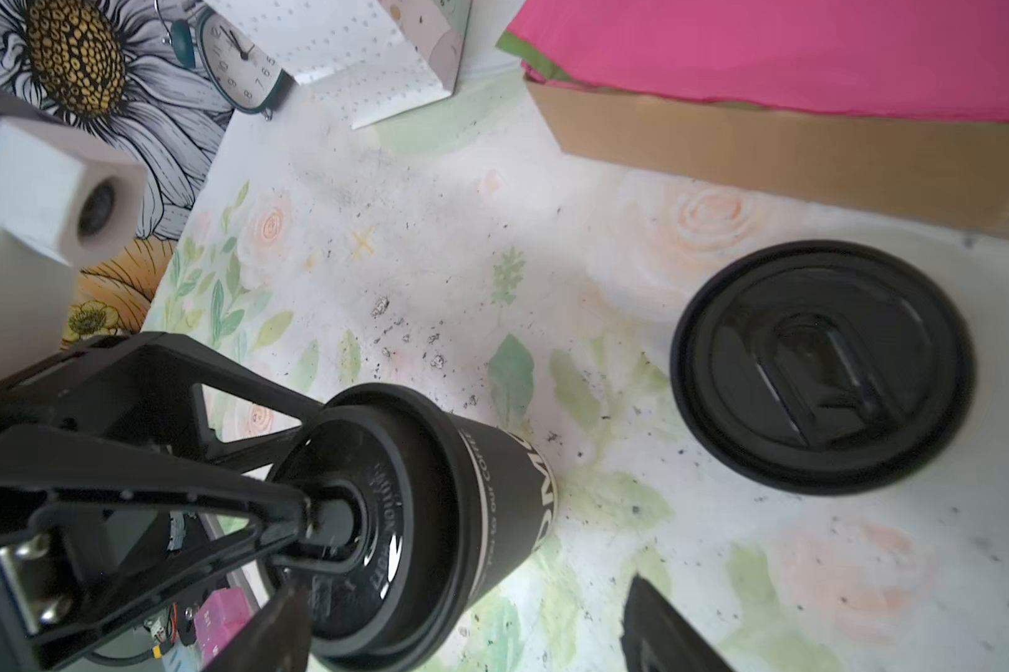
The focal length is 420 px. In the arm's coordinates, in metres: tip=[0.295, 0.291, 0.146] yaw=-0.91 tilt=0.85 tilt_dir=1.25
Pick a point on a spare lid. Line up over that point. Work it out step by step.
Spare lid: pixel (820, 366)
Going straight down, the gripper lands at: (618, 520)
Offset right in the image ≈ 0.082 m
Offset up in the image ≈ 0.058 m
Image right, in the arm's axes = (cos(yaw), sin(yaw)) = (cos(-0.91), sin(-0.91)) = (0.614, -0.790)
Image up, in the arm's axes = (-sin(yaw), cos(yaw)) = (0.790, 0.614)
Move = offset right · image right + offset up · image up = 0.082 · (0.614, -0.790) + 0.058 · (0.790, 0.614) = (0.096, -0.029) m
Goal = tip + move = (0.295, 0.291) + (0.096, -0.029) = (0.391, 0.262) m
Distance to move = √(0.096² + (-0.029)²) = 0.100 m
Lined up to begin with (within 0.02 m)? 0.100 ≥ 0.02, so no
